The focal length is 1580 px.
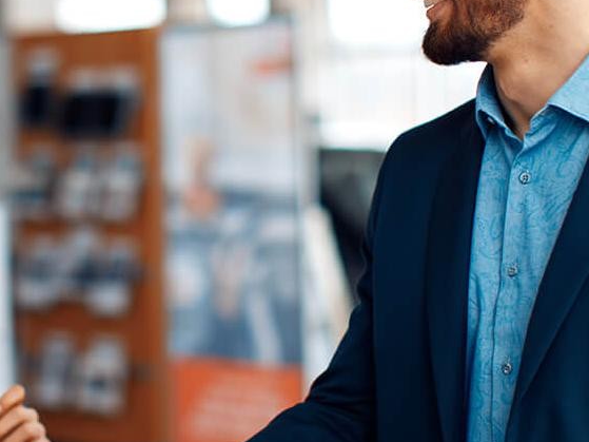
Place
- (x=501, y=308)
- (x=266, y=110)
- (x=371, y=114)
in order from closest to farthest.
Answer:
1. (x=501, y=308)
2. (x=266, y=110)
3. (x=371, y=114)

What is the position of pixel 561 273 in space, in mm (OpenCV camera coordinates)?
(295, 59, 1817)

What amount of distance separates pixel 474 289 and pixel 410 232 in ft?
0.40

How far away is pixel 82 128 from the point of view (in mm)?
7234

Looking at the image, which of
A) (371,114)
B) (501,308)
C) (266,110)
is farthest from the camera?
(371,114)

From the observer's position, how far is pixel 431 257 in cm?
201

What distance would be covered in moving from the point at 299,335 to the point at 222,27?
1324 millimetres

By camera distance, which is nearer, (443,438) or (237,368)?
(443,438)

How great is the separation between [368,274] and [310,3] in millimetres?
12371

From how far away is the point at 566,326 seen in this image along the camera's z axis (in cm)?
181

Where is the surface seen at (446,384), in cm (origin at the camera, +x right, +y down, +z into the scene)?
(18, 20, 193)

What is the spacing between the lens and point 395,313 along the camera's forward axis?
2.03m

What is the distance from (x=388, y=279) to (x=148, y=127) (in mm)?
5011

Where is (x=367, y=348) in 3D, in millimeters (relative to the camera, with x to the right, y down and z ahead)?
(101, 179, 2249)

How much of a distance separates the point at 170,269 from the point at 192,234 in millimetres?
228

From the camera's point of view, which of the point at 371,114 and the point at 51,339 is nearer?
the point at 51,339

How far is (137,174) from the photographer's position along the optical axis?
704 cm

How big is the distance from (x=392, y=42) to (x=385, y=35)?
102 mm

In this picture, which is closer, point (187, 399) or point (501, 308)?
point (501, 308)

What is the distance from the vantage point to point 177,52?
686cm

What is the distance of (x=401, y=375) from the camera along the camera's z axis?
2.03 meters

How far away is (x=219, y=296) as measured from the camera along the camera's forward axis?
6.71 meters

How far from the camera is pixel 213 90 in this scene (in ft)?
21.8
